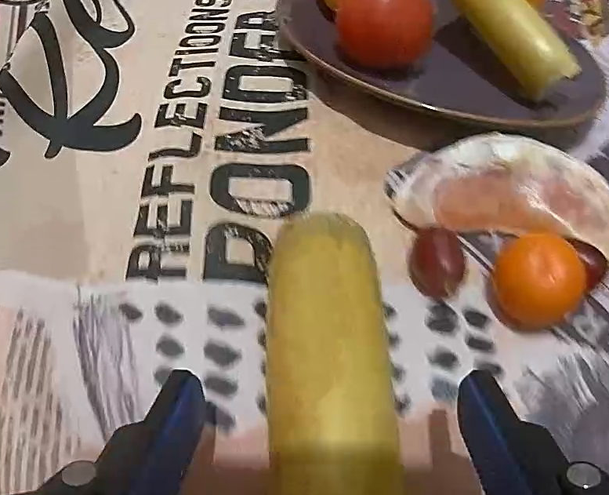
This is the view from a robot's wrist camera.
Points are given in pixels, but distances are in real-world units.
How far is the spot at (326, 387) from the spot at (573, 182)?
~143 millimetres
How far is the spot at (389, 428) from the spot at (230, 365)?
~56 millimetres
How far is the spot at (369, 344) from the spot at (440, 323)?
~46 millimetres
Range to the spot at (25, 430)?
~128 millimetres
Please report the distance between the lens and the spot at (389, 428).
~118 millimetres
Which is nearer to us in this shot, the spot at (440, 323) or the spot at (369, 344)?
the spot at (369, 344)
